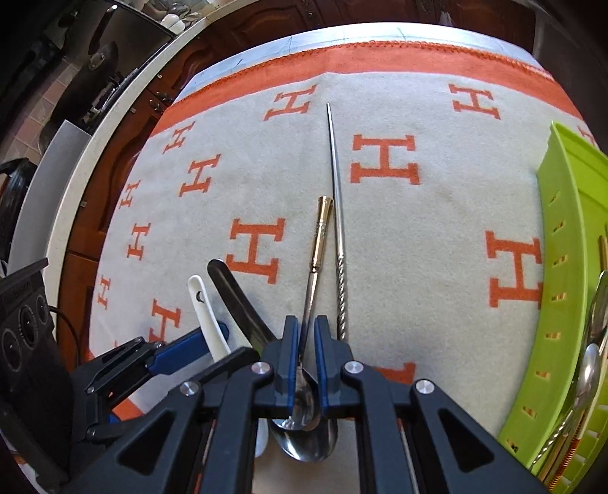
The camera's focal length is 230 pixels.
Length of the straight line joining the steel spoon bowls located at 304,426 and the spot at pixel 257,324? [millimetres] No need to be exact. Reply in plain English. The distance separating the steel spoon bowls located at 304,426 and the spot at pixel 257,324 is roughly 60 mm.
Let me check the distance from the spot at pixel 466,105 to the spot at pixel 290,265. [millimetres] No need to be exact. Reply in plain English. The estimated distance from the spot at pixel 290,265 to the spot at pixel 466,105 is 195 mm.
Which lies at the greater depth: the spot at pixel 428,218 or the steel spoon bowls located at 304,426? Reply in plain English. Out of the spot at pixel 428,218 and the steel spoon bowls located at 304,426, the one further from the camera is the spot at pixel 428,218.
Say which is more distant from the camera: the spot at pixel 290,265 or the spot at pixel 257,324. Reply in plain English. In this photo, of the spot at pixel 290,265 and the spot at pixel 257,324, the more distant one is the spot at pixel 290,265.
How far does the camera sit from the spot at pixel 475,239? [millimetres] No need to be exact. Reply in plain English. The spot at pixel 475,239 lies at roughly 106 mm from the camera.
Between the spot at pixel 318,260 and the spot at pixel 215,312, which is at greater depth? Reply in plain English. Comparing the spot at pixel 318,260 with the spot at pixel 215,312, the object at greater depth is the spot at pixel 215,312.
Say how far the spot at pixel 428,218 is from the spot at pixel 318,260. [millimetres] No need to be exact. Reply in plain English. The straight-line distance between the spot at pixel 428,218 and the spot at pixel 318,260 is 69 mm.
